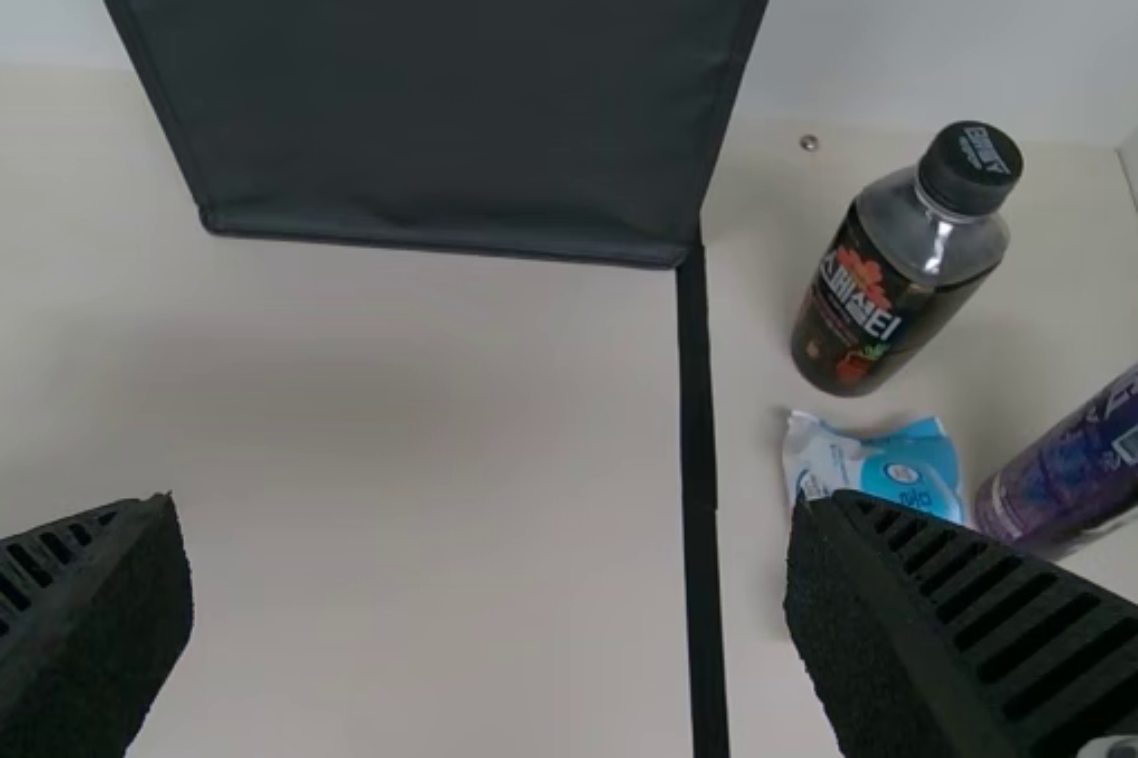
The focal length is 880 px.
**Question:** For an arm entering from the left edge of the camera's view, which of the bottle located at (x=920, y=238) or the black strip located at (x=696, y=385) is first in line?
**Answer:** The black strip.

**Question:** Would a gripper moving from the bottle located at (x=920, y=238) to the black strip need to go leftward in the frame?
**Answer:** Yes.

